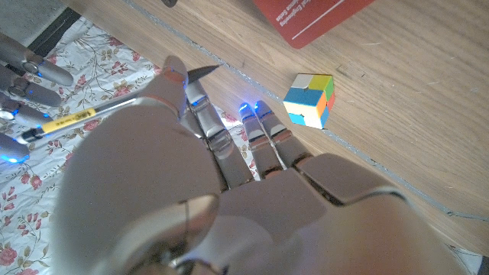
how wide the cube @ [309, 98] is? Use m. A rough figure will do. 0.07 m
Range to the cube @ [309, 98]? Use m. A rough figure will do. 0.22 m
